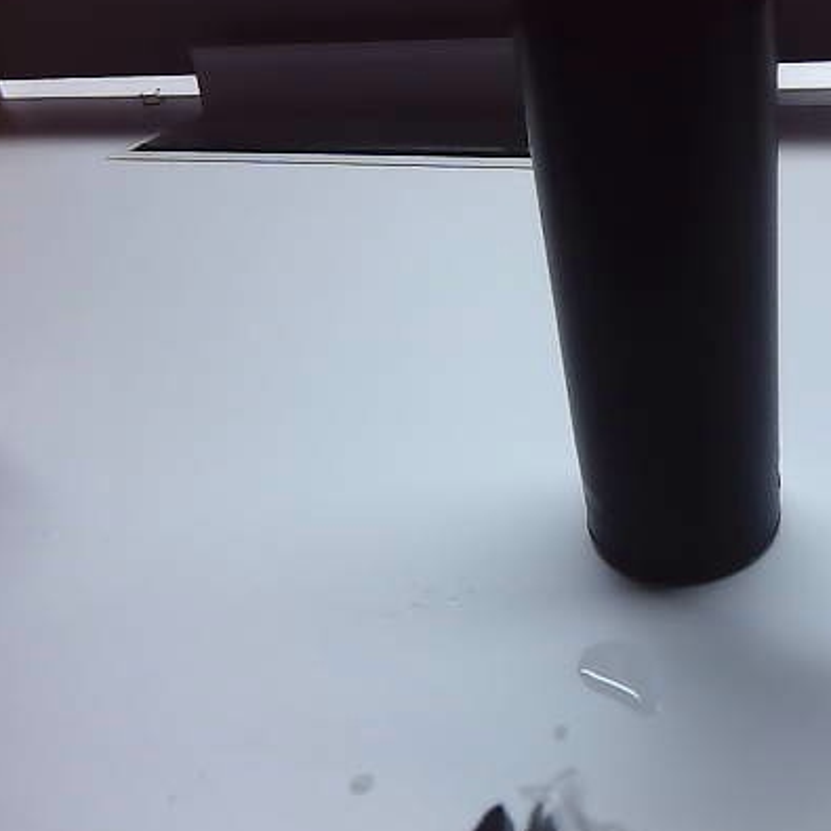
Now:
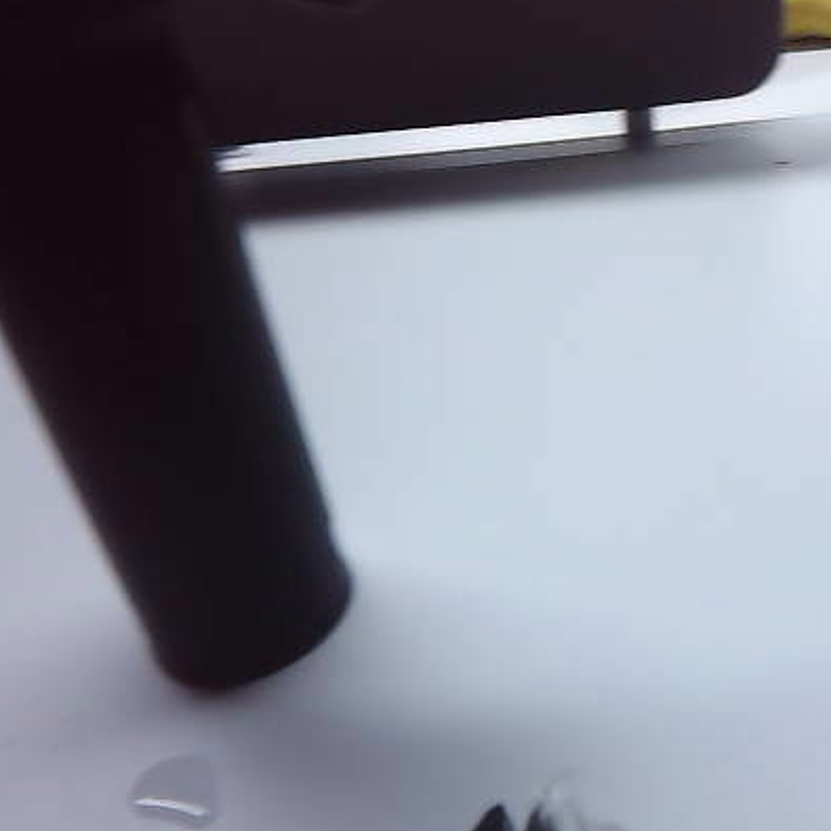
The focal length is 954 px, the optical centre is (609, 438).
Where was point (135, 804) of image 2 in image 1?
[584, 674]
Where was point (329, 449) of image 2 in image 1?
hidden
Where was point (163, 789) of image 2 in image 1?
[608, 667]
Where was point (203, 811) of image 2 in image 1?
[642, 699]
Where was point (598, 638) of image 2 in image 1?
out of view
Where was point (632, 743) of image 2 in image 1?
out of view
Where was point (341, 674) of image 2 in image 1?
[770, 600]
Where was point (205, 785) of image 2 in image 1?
[643, 674]
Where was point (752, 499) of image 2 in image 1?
out of view
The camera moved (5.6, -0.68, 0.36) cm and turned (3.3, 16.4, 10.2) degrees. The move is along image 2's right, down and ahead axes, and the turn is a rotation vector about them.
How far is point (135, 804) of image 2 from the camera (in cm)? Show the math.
In image 1: (584, 674)
Lens distortion: small
Without the rotation = (584, 674) rotated by (-3.3, -16.4, -10.2) degrees = (351, 771)
Parallax in x = 351 - 135 = 216 px
Pixels from centre = 351 - 609 = -258 px
Depth = (focal length × move right - pixels from centre × move ahead) / parallax = (954 × 5.6 - (-258) × 0.36) / 216 = (5342.4 - (-92.88)) / 216 = 5435.28 / 216 = 25.2 cm
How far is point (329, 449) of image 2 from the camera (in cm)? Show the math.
In image 1: hidden, so can't triangulate
Depth ≈ 39.5 cm
